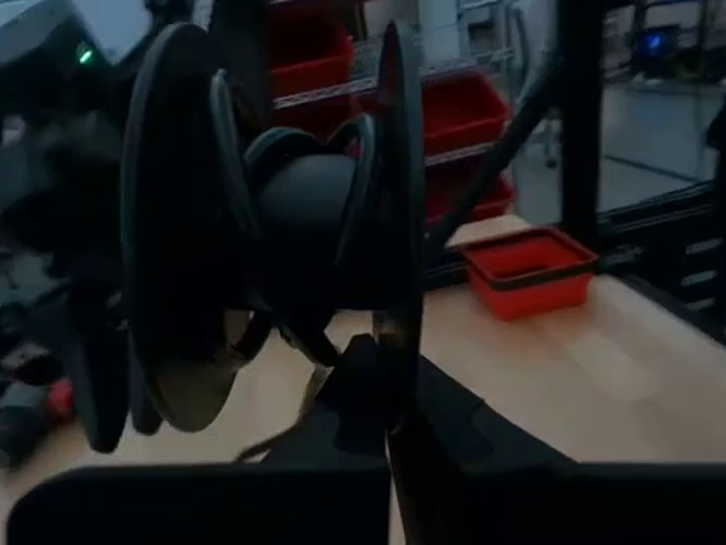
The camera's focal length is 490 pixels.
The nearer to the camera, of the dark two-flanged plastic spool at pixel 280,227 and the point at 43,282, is the dark two-flanged plastic spool at pixel 280,227.
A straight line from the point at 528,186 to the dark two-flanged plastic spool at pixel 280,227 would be 321cm long.
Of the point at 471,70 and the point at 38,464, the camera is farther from the point at 471,70.
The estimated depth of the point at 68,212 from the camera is 22cm.
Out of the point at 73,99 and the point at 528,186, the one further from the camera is the point at 528,186.
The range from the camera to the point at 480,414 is 7cm.
